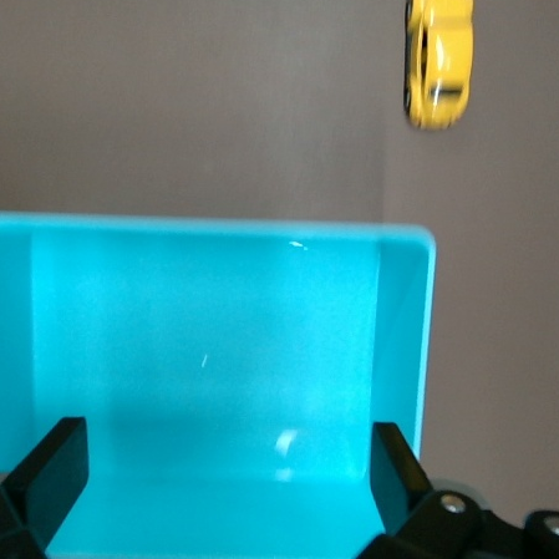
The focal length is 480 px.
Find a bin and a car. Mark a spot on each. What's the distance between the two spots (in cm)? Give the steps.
Bin: pixel (188, 334), depth ≈ 42.0 cm
Car: pixel (441, 55), depth ≈ 35.6 cm
Difference in the image plane ≈ 29.2 cm
Depth difference = 42.0 - 35.6 = 6.4 cm
Distance = sqrt(difference in the image plane^2 + depth difference^2) = sqrt(29.2^2 + 6.4^2) = 29.9 cm
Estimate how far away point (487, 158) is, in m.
0.404
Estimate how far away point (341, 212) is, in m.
0.406
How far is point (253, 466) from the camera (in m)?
0.434
